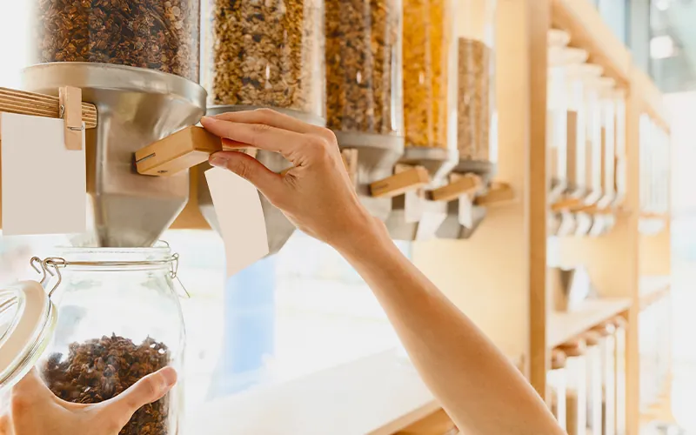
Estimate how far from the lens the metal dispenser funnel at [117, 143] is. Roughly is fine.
Around 108 cm.
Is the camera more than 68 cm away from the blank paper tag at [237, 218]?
yes
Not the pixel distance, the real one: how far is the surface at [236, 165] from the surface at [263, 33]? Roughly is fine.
approx 20 cm
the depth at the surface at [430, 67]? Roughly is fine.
154 cm, roughly.
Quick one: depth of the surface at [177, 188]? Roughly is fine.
It's about 117 cm away.
